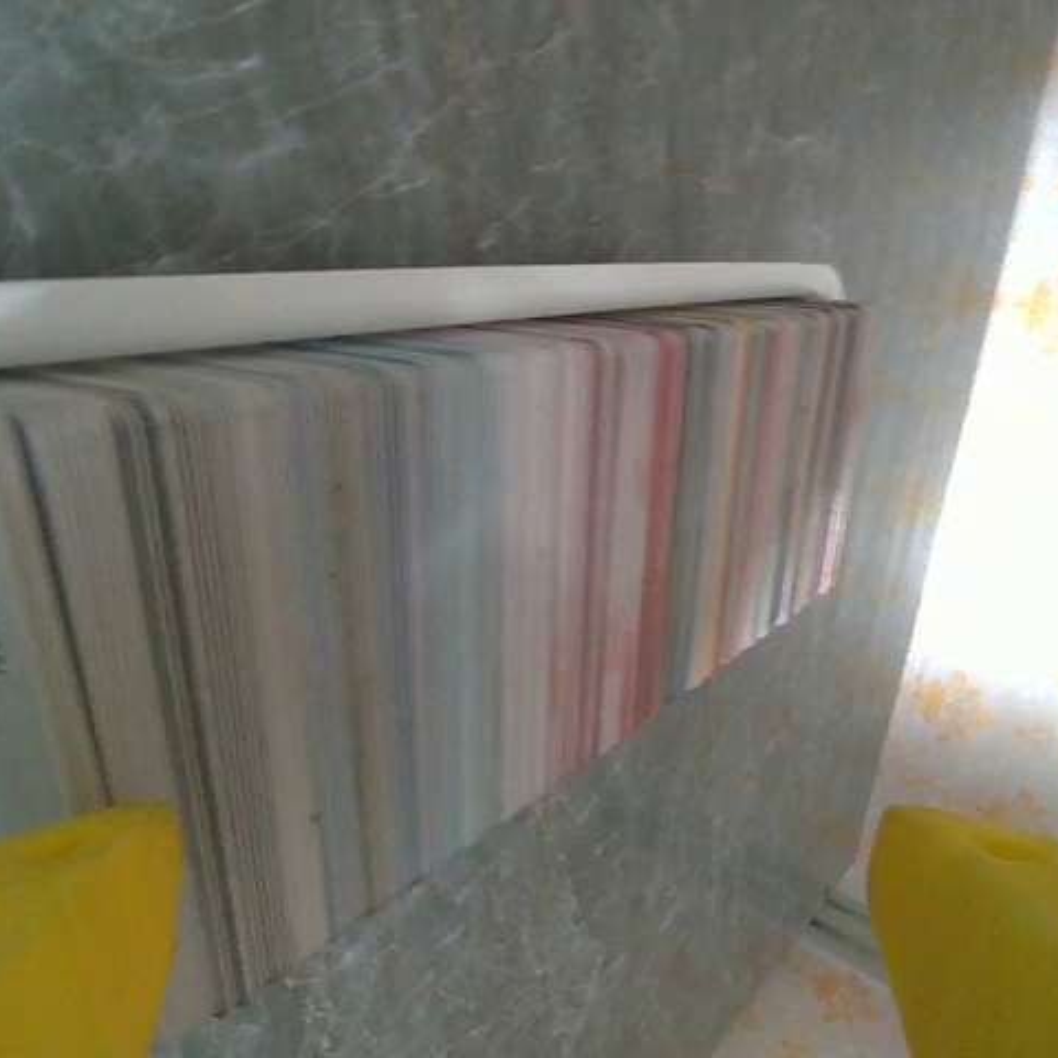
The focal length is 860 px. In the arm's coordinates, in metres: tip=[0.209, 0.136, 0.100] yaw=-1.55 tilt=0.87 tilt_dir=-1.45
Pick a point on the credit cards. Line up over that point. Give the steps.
Credit cards: at (452, 596)
Where the gripper would land: (336, 728)
Error right in the picture ≈ 0.022 m
Error up in the picture ≈ 0.012 m
Picture right, in the arm's axes = (cos(yaw), sin(yaw)) = (cos(-1.55), sin(-1.55)) = (0.021, -1.000)
Picture up, in the arm's axes = (-sin(yaw), cos(yaw)) = (1.000, 0.021)
Move = error right × picture right + error up × picture up = 0.022 × (0.021, -1.000) + 0.012 × (1.000, 0.021) = (0.012, -0.022) m
Goal = tip + move = (0.209, 0.136) + (0.012, -0.022) = (0.221, 0.114) m
Distance to move = √(0.012² + (-0.022)²) = 0.025 m
Lined up before moving (within 0.02 m)? 0.025 ≥ 0.02, so no
